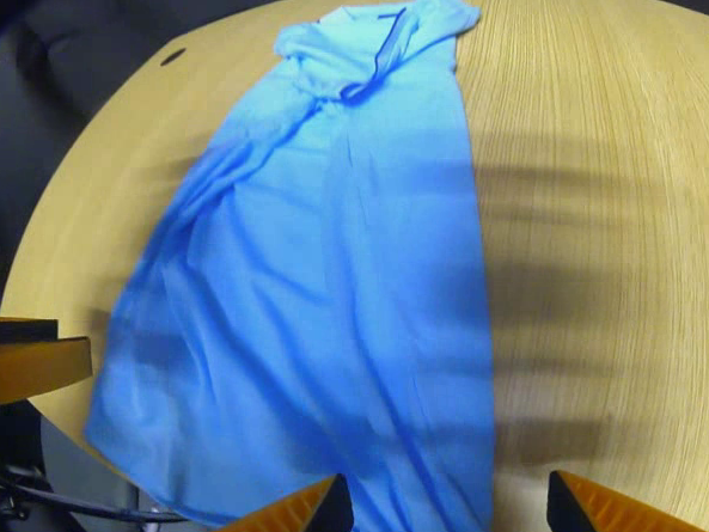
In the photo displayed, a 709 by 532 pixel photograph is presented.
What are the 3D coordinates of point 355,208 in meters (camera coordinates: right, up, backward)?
(0.000, 0.039, -0.229)

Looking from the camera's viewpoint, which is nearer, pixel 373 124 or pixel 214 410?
pixel 214 410

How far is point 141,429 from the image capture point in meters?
0.216

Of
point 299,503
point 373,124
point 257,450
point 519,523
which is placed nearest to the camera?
point 299,503

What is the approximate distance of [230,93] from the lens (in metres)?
0.359

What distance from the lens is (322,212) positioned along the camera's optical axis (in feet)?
0.770

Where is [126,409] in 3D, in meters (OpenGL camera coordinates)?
(-0.175, -0.106, -0.227)

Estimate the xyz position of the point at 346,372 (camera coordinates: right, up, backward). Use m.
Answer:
(-0.005, -0.061, -0.188)

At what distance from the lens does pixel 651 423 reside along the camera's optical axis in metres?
0.130

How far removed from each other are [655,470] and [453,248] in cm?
17.5

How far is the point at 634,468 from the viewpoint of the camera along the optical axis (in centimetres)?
12.4

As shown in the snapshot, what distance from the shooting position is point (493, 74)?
261 millimetres

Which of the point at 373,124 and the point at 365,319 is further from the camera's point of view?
the point at 373,124

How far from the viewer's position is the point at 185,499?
0.187 m

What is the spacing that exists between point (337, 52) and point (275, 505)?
368 mm

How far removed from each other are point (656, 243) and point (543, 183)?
0.257 feet

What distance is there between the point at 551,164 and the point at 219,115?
30.7cm

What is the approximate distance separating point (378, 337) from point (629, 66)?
1.098 feet

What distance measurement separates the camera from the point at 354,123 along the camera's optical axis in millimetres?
263

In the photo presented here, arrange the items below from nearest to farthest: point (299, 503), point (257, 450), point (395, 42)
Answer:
point (299, 503) < point (257, 450) < point (395, 42)

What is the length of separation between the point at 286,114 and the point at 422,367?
232 mm

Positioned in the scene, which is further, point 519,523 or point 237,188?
point 237,188

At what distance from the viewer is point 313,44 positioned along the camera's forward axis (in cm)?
31.7
